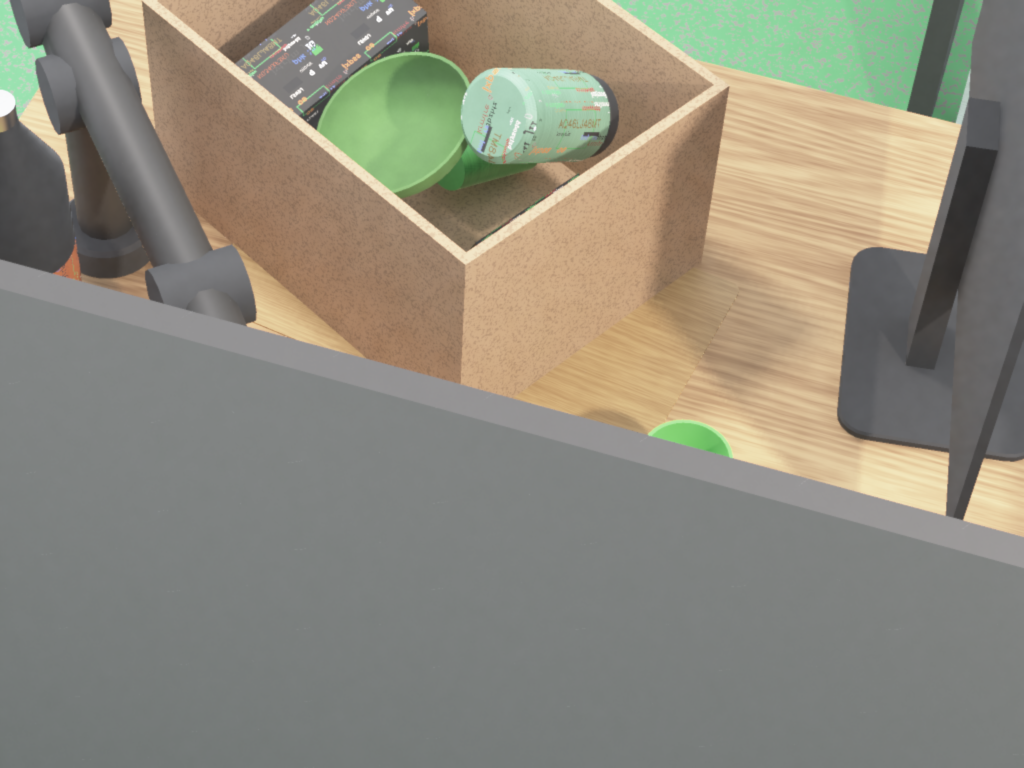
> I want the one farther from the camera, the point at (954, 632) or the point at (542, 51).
The point at (542, 51)
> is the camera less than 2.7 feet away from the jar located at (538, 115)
No
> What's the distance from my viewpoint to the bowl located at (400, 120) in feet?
Approximately 7 feet
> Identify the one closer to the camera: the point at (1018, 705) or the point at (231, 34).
The point at (1018, 705)
